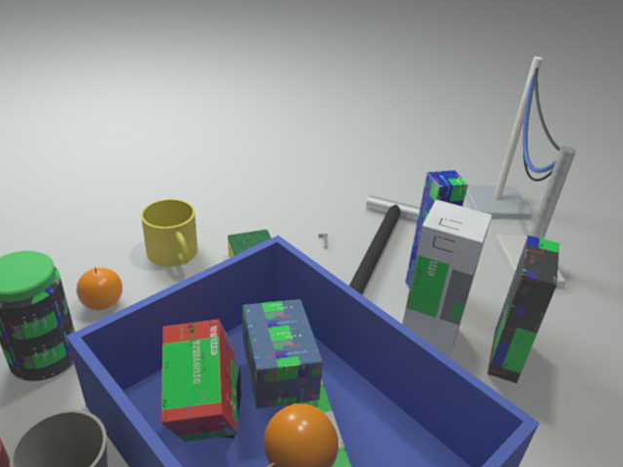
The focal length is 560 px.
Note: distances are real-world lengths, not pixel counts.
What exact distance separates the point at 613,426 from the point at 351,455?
334 millimetres

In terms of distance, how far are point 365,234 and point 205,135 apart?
49.1 cm

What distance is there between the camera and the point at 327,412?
0.647 meters

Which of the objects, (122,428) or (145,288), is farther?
(145,288)

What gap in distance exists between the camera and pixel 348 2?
233.2 centimetres

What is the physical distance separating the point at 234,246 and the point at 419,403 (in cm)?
37.7

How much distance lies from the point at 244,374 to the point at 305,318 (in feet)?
0.399

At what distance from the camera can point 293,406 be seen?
569mm

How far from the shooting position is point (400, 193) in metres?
1.124

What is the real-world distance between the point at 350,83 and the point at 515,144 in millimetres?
675

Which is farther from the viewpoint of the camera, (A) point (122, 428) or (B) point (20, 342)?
(B) point (20, 342)

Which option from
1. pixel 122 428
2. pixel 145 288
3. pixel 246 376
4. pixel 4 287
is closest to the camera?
pixel 122 428

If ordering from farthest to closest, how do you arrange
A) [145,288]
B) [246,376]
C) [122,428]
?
[145,288] → [246,376] → [122,428]

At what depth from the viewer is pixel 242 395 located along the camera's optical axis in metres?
0.704

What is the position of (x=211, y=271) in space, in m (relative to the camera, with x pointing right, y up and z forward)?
(-0.127, -0.048, 0.714)

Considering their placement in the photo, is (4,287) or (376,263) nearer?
(4,287)

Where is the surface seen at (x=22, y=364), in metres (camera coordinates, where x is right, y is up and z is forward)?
(-0.350, -0.158, 0.683)

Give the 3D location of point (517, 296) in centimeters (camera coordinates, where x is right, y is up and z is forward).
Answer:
(24.6, -7.6, 67.4)

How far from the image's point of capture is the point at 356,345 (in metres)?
0.723

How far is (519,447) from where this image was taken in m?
0.542

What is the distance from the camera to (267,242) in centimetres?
76.9

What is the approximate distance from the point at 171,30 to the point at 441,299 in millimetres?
1533

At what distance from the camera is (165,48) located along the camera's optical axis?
1.746 metres
